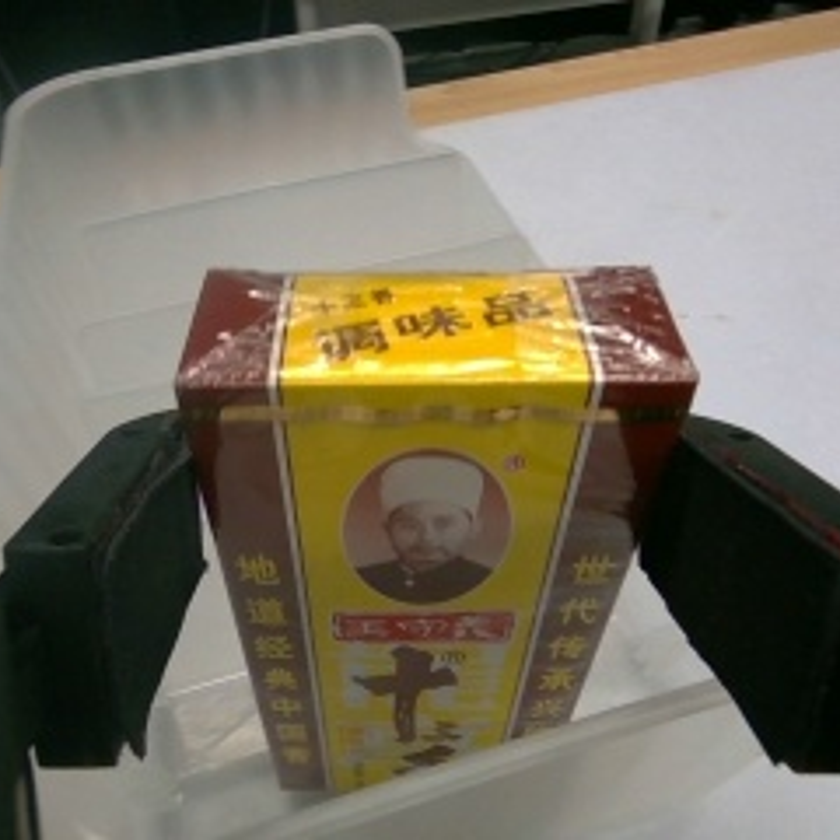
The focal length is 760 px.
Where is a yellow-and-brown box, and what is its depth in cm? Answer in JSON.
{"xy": [435, 414], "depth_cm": 8.4}
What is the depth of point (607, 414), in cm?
8.3
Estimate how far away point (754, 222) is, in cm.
31.6
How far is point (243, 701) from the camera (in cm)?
18.7
